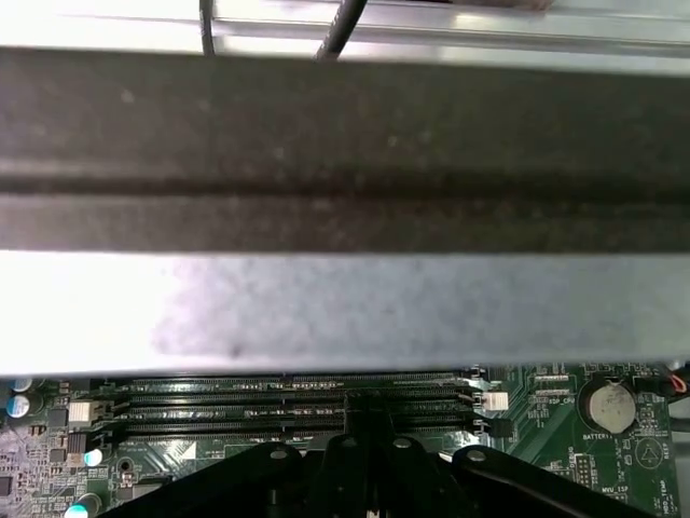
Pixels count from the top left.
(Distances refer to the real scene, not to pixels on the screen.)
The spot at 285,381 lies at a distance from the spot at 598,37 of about 249 mm.
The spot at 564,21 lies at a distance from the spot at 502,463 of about 242 mm.
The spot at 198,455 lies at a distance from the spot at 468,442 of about 105 mm.
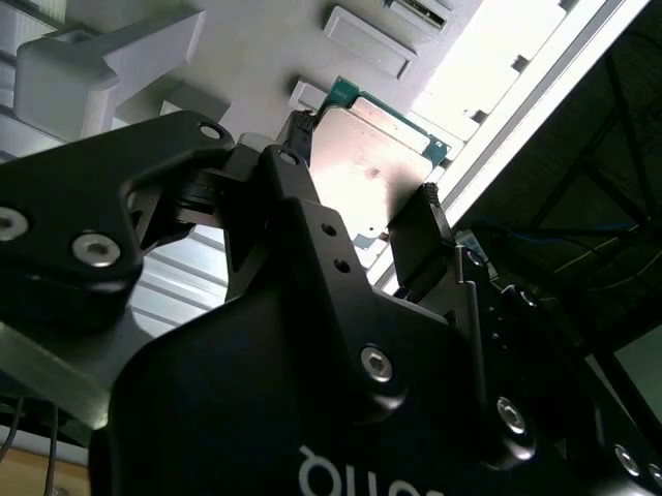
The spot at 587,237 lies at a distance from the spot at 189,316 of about 1302 mm.
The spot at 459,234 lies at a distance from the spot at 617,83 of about 572 mm.
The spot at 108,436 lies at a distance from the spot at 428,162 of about 126 mm.
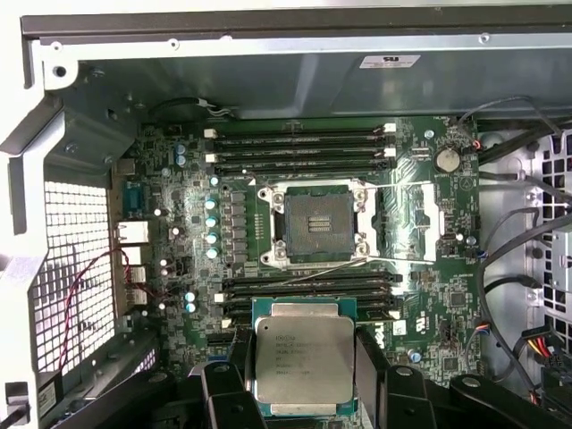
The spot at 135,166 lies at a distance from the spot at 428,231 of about 240 mm.
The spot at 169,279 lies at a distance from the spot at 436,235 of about 218 mm.
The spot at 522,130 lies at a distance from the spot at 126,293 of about 380 mm.
